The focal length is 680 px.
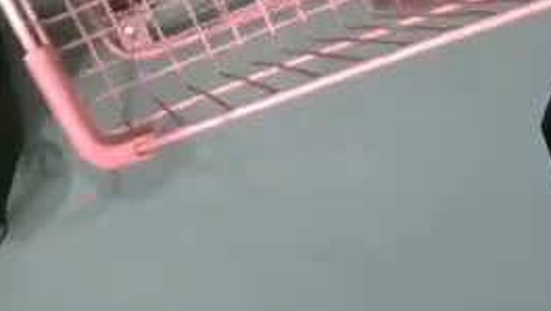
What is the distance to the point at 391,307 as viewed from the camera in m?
1.22

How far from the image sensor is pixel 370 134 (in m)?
1.12

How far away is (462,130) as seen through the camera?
113.3 cm

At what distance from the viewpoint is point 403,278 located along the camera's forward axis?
1202 mm

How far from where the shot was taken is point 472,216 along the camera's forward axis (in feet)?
3.86

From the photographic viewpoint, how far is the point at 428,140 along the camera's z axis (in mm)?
1131

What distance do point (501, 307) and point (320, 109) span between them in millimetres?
495

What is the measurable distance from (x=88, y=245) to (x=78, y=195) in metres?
0.09

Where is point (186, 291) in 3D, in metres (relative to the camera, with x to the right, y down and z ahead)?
(-0.157, 0.236, 1.170)

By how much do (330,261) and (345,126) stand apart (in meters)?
0.24

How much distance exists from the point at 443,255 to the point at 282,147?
1.125 ft

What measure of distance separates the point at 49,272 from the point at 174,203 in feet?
0.81

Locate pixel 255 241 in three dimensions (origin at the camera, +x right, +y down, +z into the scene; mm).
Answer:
(-38, 147, 1154)

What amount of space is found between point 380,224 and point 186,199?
1.079 feet

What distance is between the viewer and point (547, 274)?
122.8cm

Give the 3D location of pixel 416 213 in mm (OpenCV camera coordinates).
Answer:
(231, 100, 1165)

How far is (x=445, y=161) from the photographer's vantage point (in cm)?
114.4

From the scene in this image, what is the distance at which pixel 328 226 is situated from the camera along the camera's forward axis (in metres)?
1.16
